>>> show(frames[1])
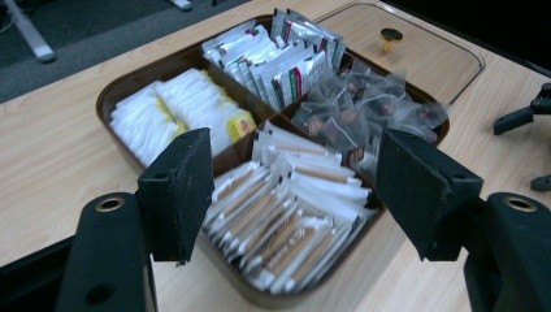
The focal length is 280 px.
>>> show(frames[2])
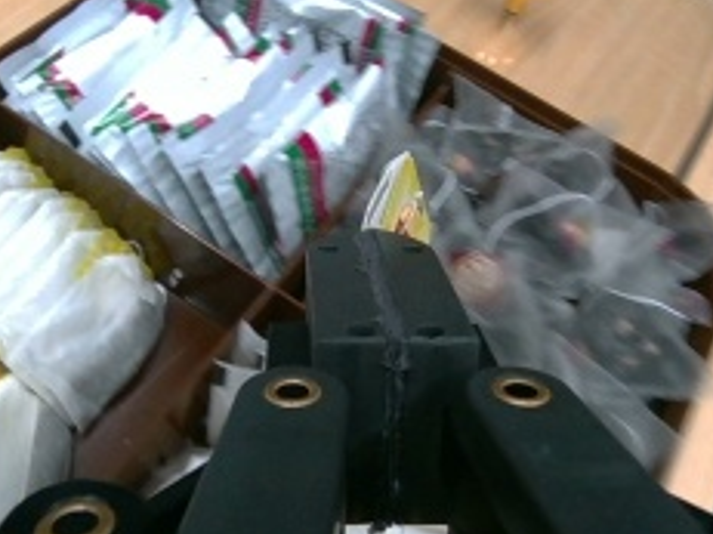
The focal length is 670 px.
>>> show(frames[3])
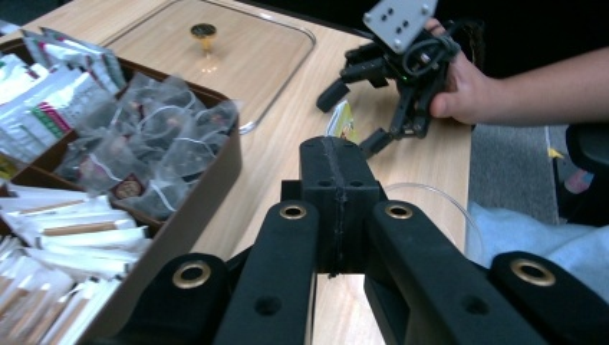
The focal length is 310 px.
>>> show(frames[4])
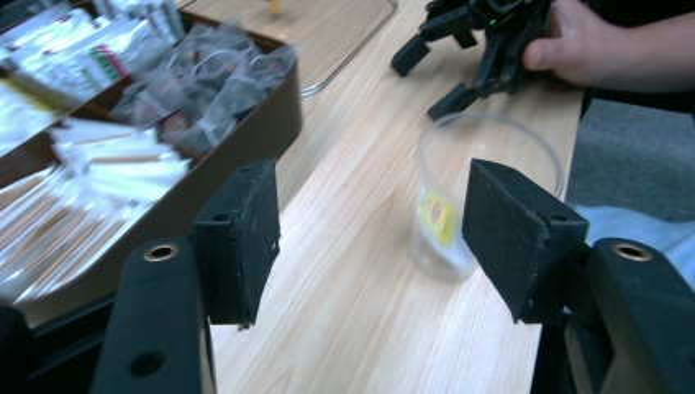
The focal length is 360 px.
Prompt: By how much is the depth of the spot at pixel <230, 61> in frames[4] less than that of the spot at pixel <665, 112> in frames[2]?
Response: 99mm

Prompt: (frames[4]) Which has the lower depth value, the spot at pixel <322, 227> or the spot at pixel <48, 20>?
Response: The spot at pixel <322, 227>

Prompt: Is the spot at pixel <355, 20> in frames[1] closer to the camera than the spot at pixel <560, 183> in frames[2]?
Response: No

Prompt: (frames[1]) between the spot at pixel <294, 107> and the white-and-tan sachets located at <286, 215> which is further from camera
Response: The spot at pixel <294, 107>

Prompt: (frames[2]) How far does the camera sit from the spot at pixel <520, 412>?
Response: About 76mm

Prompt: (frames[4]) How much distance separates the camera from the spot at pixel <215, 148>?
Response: About 219mm

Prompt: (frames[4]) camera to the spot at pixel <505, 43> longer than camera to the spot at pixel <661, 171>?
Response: No

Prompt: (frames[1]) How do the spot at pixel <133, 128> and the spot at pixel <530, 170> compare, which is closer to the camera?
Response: The spot at pixel <133, 128>

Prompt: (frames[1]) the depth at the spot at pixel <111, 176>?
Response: About 275mm

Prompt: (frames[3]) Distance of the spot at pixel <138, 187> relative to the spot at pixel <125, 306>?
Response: About 80mm

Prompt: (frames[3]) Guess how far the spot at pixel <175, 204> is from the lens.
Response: About 224mm

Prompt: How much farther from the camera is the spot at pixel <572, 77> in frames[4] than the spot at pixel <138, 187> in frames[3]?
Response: 86mm

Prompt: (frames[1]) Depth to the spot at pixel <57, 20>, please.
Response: About 1514mm

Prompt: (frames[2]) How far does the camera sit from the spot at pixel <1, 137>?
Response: About 241mm

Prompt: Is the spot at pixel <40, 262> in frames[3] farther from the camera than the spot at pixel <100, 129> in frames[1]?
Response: No

